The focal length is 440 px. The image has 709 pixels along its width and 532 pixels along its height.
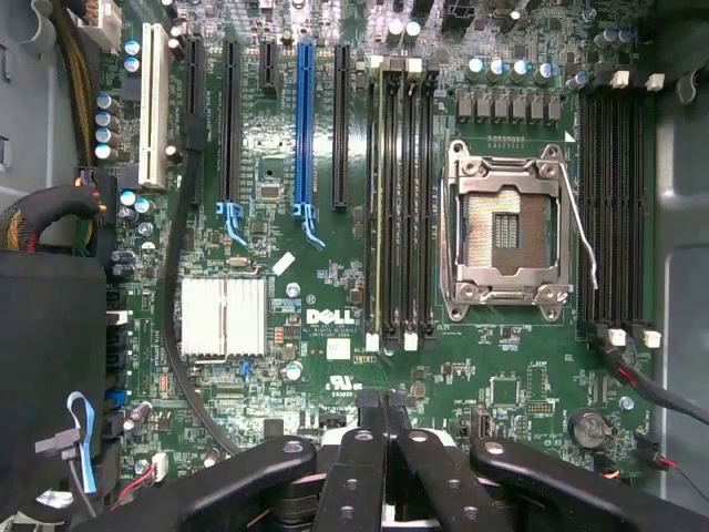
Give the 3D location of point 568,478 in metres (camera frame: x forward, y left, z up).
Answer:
(0.088, -0.044, -0.042)

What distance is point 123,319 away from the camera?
9.35 inches

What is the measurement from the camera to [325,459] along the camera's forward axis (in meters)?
0.10

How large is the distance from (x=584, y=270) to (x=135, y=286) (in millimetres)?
253

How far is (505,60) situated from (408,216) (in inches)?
4.30

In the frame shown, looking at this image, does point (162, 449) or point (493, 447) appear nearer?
point (493, 447)

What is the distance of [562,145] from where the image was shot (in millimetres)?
254

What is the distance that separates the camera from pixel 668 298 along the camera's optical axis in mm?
248

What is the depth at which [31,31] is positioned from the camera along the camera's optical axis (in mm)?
197

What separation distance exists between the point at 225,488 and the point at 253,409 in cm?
16.6

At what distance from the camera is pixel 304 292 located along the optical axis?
0.24m

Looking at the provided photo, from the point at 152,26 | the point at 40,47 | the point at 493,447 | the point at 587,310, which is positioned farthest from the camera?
the point at 587,310

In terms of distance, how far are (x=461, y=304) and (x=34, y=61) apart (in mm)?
245

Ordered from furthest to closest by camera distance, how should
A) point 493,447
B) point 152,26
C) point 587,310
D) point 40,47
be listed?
point 587,310
point 152,26
point 40,47
point 493,447

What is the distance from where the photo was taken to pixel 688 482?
0.23m

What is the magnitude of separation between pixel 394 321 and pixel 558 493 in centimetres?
15.7

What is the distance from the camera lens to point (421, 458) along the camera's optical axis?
0.10 metres

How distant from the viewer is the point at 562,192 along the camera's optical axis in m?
0.25

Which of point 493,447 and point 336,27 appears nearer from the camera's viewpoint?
point 493,447

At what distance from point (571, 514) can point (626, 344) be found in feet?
0.67

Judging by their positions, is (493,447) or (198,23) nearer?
(493,447)

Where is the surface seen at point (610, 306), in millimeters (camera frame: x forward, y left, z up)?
(252, -150, -20)

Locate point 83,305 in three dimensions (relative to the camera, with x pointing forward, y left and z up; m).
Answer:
(0.199, 0.124, -0.016)
